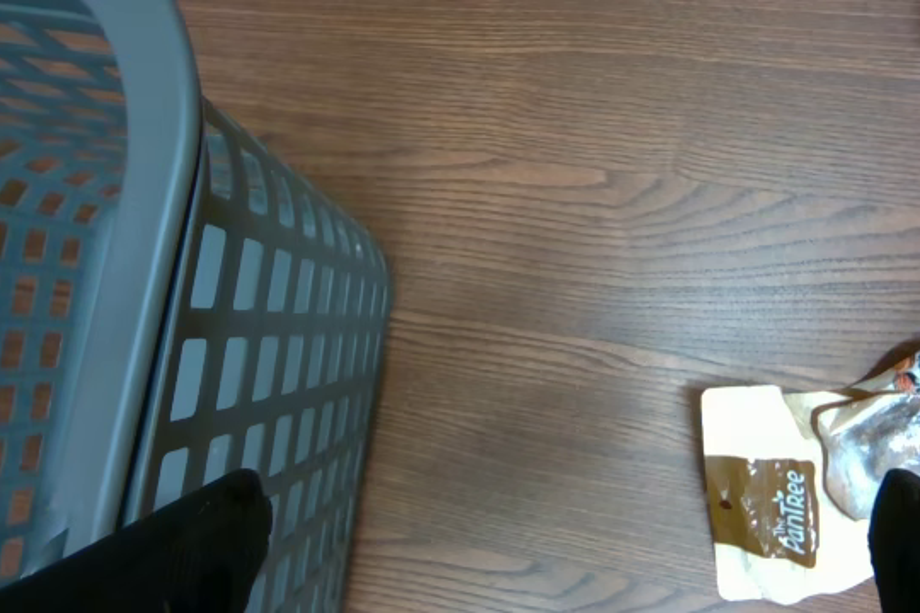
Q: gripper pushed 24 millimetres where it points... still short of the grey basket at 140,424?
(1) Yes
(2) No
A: 1
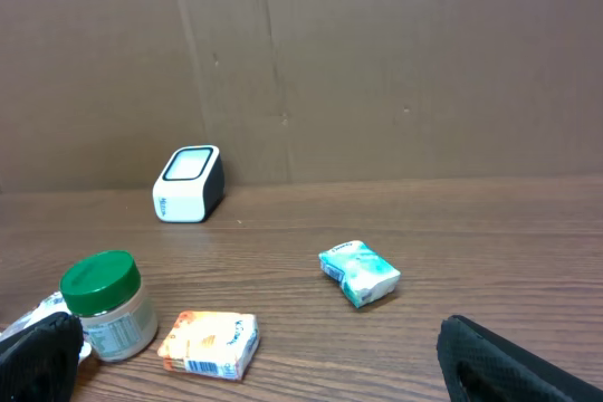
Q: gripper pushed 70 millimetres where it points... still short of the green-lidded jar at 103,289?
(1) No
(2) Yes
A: 2
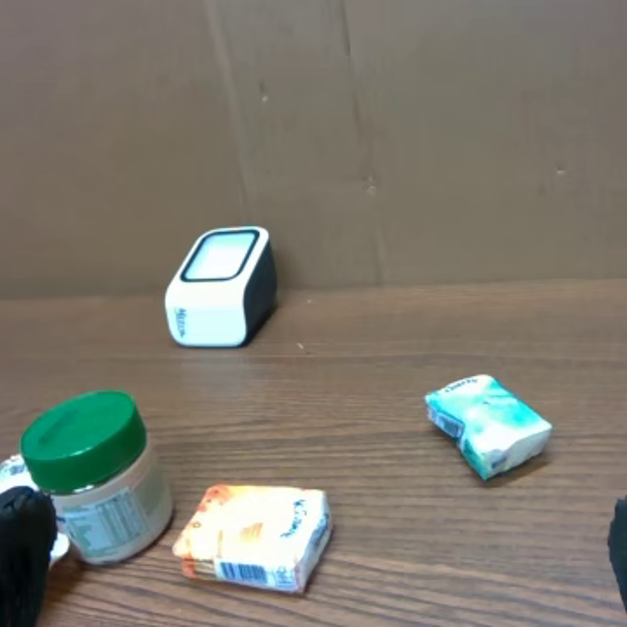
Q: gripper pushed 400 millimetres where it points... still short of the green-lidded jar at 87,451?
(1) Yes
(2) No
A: 2
